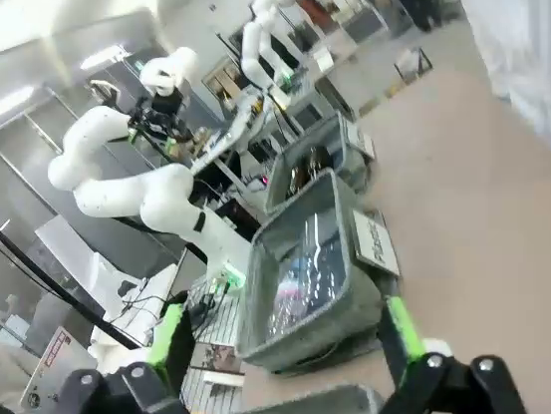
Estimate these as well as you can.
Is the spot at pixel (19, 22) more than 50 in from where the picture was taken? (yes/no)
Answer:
yes
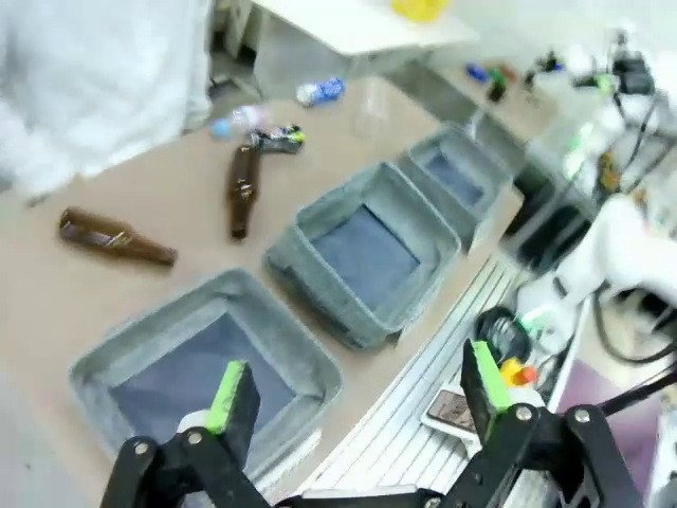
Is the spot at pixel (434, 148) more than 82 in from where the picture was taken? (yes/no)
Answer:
no
